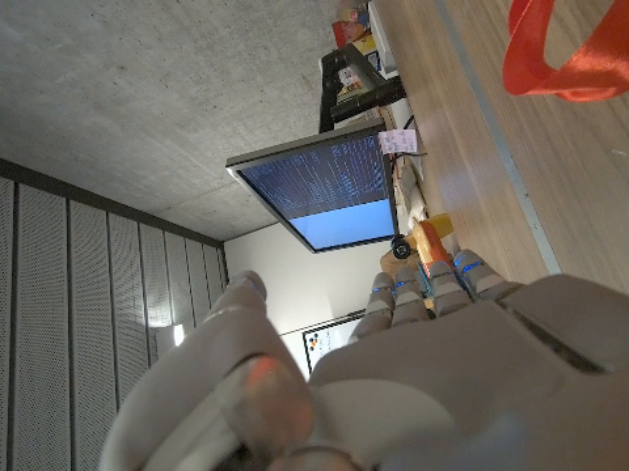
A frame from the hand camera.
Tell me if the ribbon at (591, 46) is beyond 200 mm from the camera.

no

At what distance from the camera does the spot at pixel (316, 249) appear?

1098 mm

